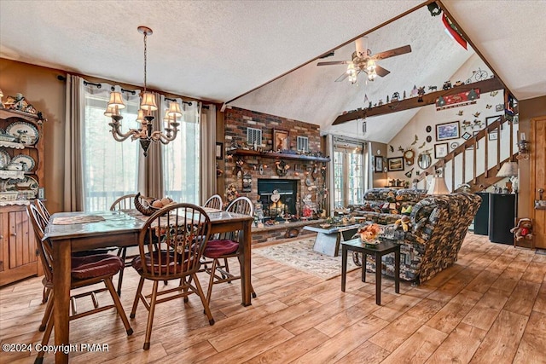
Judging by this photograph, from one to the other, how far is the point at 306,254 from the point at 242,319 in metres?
2.06

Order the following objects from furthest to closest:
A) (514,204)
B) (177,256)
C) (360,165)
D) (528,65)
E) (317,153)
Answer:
(360,165) > (317,153) > (514,204) > (528,65) > (177,256)

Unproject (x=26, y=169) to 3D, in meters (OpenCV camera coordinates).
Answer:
(-2.94, -0.15, 3.15)

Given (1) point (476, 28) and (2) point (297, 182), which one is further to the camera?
(2) point (297, 182)

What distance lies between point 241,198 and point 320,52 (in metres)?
1.88

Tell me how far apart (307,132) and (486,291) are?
4606 millimetres

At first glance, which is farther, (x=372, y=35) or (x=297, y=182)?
(x=297, y=182)

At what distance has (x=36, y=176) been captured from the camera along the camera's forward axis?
324cm

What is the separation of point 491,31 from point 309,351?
3.15m

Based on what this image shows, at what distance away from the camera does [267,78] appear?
145 inches

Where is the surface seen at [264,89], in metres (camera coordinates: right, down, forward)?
(-0.17, -1.78, 5.09)

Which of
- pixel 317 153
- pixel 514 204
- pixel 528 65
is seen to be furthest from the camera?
pixel 317 153

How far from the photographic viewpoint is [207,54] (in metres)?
3.06

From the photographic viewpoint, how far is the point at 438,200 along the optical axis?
2709 mm

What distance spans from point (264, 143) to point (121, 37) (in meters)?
3.28

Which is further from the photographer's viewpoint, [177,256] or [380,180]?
[380,180]

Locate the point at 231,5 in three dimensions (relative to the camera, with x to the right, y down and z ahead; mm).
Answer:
(-347, -1483, 2215)

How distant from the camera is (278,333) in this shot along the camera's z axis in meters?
1.97

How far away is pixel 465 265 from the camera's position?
3512 mm

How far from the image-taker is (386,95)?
22.2 ft

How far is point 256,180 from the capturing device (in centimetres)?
540

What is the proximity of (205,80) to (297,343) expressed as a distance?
11.3ft

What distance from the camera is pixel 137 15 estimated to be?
2.34m
